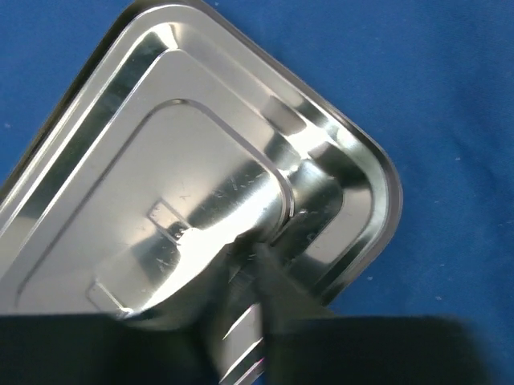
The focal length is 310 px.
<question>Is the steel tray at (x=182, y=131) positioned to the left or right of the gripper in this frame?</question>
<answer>left</answer>
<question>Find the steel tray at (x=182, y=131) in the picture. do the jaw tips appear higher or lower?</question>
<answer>lower</answer>
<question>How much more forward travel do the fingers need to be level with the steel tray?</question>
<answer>4.6 cm</answer>
